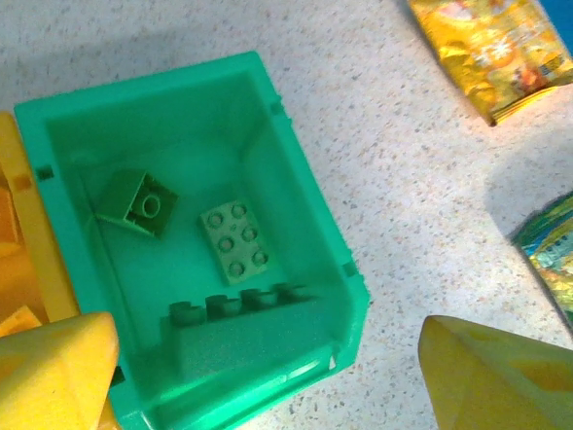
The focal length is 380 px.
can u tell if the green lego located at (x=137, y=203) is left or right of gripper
left
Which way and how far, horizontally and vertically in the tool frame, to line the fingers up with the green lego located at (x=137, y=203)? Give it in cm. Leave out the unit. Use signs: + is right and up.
-7, -3
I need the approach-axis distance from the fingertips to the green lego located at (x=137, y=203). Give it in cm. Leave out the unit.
12
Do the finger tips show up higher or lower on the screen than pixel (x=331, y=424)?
higher
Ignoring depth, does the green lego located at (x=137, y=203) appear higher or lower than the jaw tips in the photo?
higher
